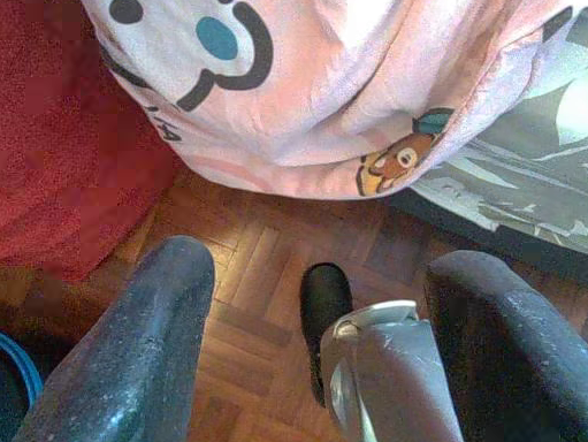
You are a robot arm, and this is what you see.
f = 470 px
depth diff point (42, 204) - point (239, 124)	5.1 in.
depth diff point (166, 188) - point (518, 413)	22.9 in.
depth diff point (27, 138) - point (274, 120)	3.5 in.
depth at point (201, 24)	10.4 in.
point (201, 24) / point (518, 413) distance	10.2 in.
measured distance point (274, 120) to point (27, 138)	9.0 in.
distance point (42, 204) to point (239, 124)	9.8 in.
